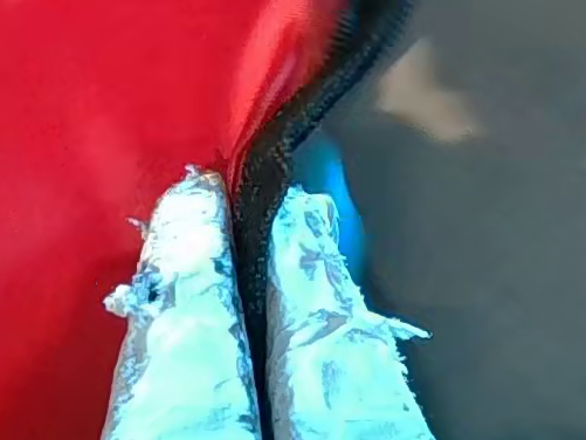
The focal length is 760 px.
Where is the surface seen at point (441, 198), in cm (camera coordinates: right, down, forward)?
(4.3, -0.6, 23.5)

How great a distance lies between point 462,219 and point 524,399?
6.9cm

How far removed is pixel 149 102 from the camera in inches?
7.81

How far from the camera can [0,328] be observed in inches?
8.18

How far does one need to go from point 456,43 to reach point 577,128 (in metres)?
0.041

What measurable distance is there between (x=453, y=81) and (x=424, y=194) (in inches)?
1.36

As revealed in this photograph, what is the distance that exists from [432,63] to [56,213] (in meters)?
0.113

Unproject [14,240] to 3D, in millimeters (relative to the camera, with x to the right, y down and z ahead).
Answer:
(-81, 6, 210)

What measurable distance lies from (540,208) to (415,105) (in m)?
0.048

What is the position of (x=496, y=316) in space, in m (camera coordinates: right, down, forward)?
(0.063, 0.031, 0.249)

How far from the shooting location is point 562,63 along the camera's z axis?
0.709 feet

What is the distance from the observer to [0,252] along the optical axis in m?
0.210

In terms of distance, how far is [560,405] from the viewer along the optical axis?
261 millimetres

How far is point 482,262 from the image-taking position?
0.242 m

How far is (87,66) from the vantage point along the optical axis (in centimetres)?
20.4

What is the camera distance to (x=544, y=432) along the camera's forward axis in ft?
0.873

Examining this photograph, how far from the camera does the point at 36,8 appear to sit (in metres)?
0.206

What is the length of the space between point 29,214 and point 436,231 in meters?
0.122
